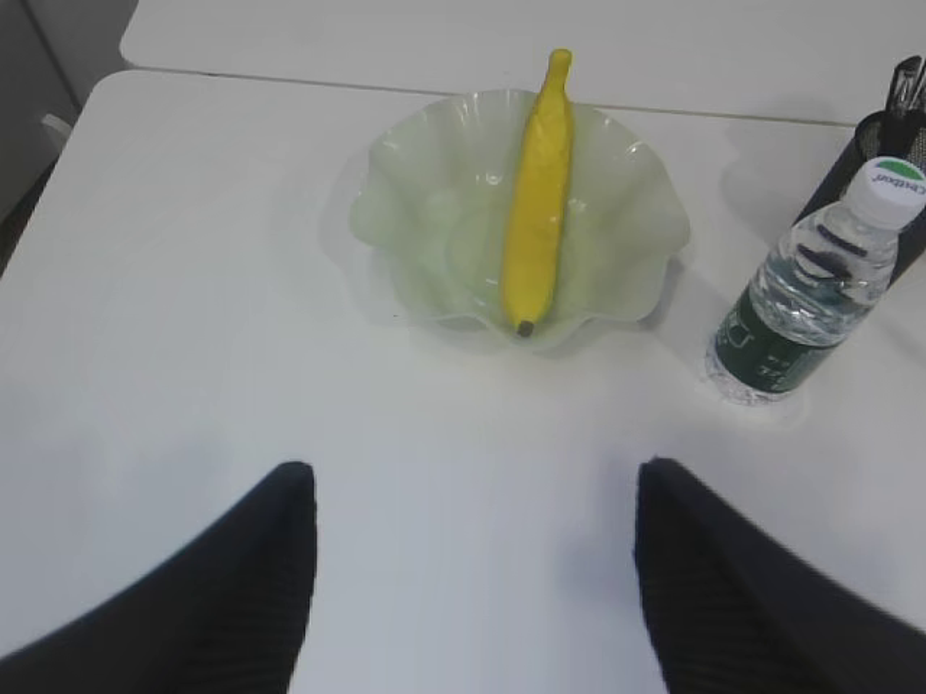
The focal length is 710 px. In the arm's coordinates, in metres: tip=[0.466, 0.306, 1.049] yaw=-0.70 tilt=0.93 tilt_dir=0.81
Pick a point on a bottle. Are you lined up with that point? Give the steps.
Bottle: at (802, 291)
Where the gripper would land if it went straight down: (415, 686)
Offset right in the image ≈ 0.185 m
Offset up in the image ≈ 0.175 m
Image right, in the arm's axes = (cos(yaw), sin(yaw)) = (cos(-0.70), sin(-0.70)) = (0.765, -0.644)
Image up, in the arm's axes = (-sin(yaw), cos(yaw)) = (0.644, 0.765)
Move = offset right * image right + offset up * image up = 0.185 * (0.765, -0.644) + 0.175 * (0.644, 0.765) = (0.254, 0.015) m
New position = tip + move = (0.466, 0.306) + (0.254, 0.015) = (0.720, 0.321) m
Length of the move = sqrt(0.254^2 + 0.015^2) = 0.254 m
Lined up (within 0.02 m)? 0.254 >= 0.02, so no
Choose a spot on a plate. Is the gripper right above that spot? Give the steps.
Plate: at (418, 217)
Where the gripper would land if it went straight down: (415, 686)
Offset right in the image ≈ -0.013 m
Offset up in the image ≈ 0.295 m
Image right, in the arm's axes = (cos(yaw), sin(yaw)) = (cos(-0.70), sin(-0.70)) = (0.765, -0.644)
Image up, in the arm's axes = (-sin(yaw), cos(yaw)) = (0.644, 0.765)
Move = offset right * image right + offset up * image up = -0.013 * (0.765, -0.644) + 0.295 * (0.644, 0.765) = (0.180, 0.234) m
New position = tip + move = (0.466, 0.306) + (0.180, 0.234) = (0.646, 0.540) m
Length of the move = sqrt(0.180^2 + 0.234^2) = 0.295 m
Lined up (within 0.02 m)? 0.295 >= 0.02, so no
